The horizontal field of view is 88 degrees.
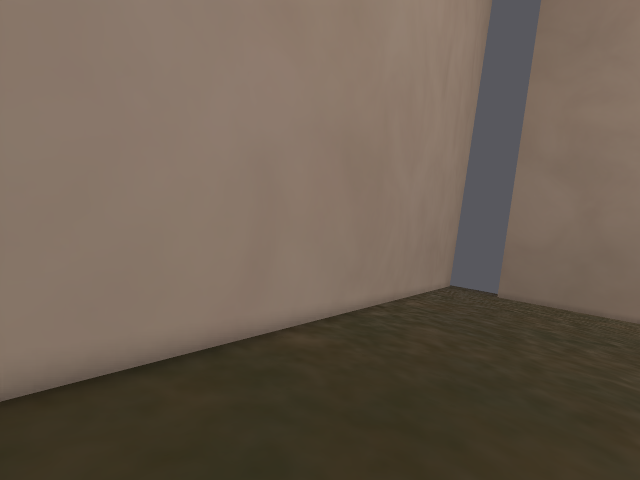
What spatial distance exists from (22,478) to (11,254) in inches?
6.90

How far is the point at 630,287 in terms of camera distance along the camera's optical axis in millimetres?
1981

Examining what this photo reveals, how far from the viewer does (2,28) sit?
0.262 m

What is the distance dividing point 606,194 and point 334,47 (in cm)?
225.1

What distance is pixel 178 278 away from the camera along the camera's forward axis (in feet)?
1.425

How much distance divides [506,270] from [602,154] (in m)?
0.931

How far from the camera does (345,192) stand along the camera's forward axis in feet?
2.715

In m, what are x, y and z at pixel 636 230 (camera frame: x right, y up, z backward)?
(1.915, 0.057, -1.990)

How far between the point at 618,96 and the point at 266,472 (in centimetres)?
287.9

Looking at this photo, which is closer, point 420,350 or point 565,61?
point 420,350

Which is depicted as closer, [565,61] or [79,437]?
[79,437]

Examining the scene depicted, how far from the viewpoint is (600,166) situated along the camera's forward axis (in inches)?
82.68

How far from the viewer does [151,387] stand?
0.355m

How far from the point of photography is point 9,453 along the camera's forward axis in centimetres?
23.4

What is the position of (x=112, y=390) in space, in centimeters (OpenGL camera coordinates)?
(-21.3, -15.4, -33.7)

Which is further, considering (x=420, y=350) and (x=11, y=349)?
(x=420, y=350)

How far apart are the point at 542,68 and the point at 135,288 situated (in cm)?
289.9

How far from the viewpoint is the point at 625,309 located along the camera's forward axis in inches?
78.11

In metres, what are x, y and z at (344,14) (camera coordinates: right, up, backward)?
(0.053, 0.489, -0.713)

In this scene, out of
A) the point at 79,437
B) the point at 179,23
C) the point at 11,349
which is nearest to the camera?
the point at 79,437

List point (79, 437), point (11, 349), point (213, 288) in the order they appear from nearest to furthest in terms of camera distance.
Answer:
point (79, 437) → point (11, 349) → point (213, 288)

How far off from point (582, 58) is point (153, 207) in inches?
114.30

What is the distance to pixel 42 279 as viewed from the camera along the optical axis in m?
0.306
